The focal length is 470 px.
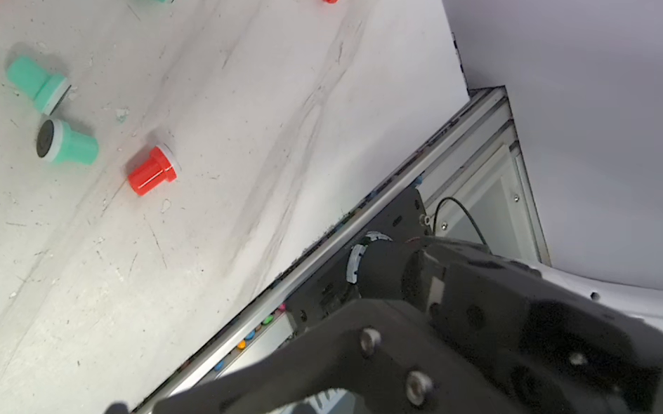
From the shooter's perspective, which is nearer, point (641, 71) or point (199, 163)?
point (199, 163)

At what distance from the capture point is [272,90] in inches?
15.98

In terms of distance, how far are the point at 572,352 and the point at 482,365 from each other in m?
0.020

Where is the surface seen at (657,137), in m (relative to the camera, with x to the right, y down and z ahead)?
(0.333, -0.074, 0.599)

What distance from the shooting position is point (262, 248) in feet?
1.344

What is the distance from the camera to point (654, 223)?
657mm

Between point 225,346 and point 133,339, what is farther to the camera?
point 225,346

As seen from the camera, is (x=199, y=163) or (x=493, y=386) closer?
(x=493, y=386)

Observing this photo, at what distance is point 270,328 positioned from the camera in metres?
0.427

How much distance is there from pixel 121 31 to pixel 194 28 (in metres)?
0.061

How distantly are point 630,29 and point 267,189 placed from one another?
15.95 inches

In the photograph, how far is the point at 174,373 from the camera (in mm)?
366

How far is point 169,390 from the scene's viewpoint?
1.178 ft

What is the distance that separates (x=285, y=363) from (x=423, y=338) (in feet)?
0.124

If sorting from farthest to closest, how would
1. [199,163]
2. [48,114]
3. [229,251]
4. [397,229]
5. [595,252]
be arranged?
1. [595,252]
2. [397,229]
3. [229,251]
4. [199,163]
5. [48,114]

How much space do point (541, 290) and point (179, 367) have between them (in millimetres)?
298

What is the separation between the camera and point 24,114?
0.864ft

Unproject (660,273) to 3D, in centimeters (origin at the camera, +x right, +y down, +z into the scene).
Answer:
(37.8, 6.9, 68.9)

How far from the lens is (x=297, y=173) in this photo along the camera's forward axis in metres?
0.433

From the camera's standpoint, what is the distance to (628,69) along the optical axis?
22.57 inches

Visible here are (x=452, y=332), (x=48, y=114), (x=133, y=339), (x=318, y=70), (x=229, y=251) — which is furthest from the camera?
(x=318, y=70)

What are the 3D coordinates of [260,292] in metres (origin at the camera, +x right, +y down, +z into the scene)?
(-0.065, 0.071, 0.425)

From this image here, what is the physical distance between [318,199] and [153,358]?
0.197 m
